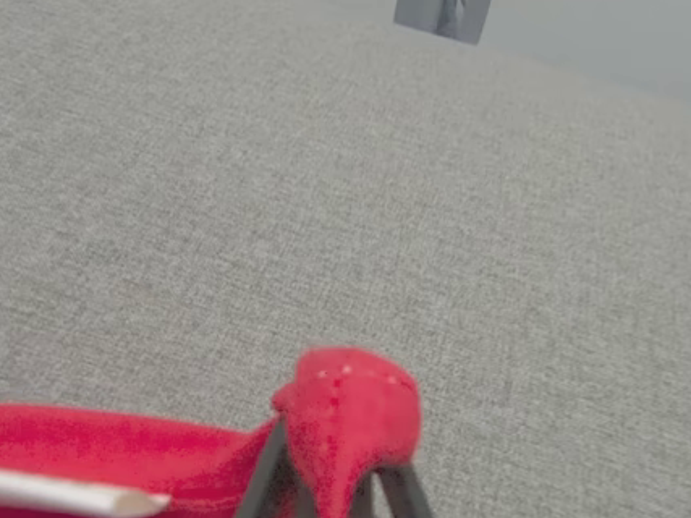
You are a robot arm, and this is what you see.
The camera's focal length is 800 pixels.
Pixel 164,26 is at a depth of 30.1 centimeters.
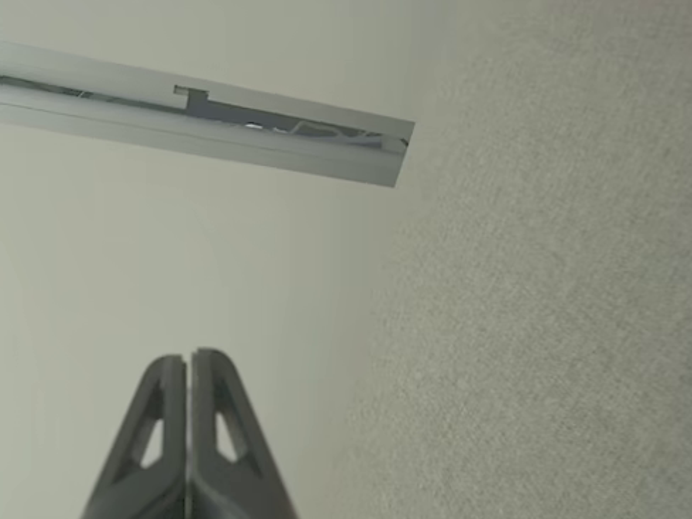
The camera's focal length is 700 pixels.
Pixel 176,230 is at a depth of 72.7 centimeters.
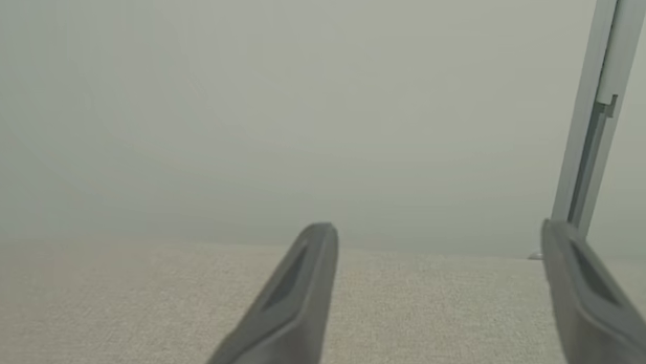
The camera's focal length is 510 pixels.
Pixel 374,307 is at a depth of 39.1 centimeters.
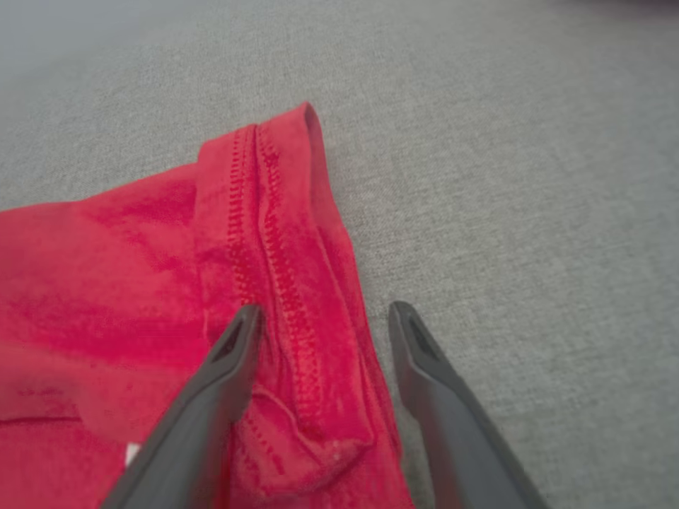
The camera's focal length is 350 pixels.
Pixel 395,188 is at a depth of 11.5 centimeters.
